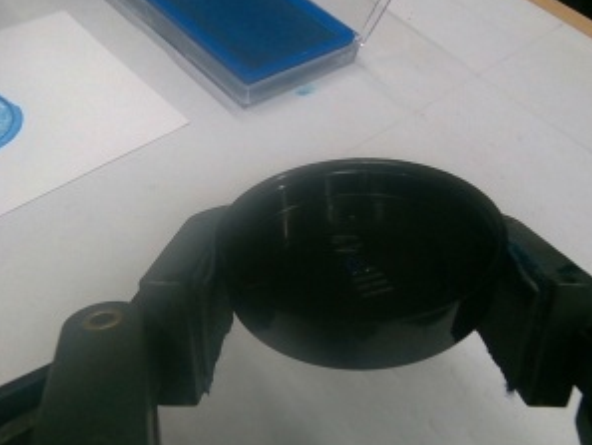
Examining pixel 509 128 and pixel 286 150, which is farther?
pixel 509 128

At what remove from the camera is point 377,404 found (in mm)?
142

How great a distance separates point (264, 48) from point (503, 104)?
0.150m

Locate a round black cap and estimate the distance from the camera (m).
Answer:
[363,260], 0.087 m

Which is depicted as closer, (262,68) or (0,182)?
(0,182)

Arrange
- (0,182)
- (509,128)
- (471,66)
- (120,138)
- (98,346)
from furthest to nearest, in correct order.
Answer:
(471,66), (509,128), (120,138), (0,182), (98,346)

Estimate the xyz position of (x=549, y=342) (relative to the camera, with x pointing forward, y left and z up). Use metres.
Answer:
(0.068, -0.041, -0.019)

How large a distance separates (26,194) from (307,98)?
0.137 m

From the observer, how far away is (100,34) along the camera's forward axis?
23.2 centimetres

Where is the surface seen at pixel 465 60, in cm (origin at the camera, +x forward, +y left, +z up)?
(28.6, -11.4, 10.8)

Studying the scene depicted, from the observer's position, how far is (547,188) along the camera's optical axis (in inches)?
8.78

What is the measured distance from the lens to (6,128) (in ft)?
0.602

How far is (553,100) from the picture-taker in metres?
0.277

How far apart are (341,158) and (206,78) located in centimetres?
8.3

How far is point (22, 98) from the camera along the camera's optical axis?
195mm

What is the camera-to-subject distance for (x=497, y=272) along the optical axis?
76 mm

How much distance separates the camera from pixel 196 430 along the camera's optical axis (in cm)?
12.8
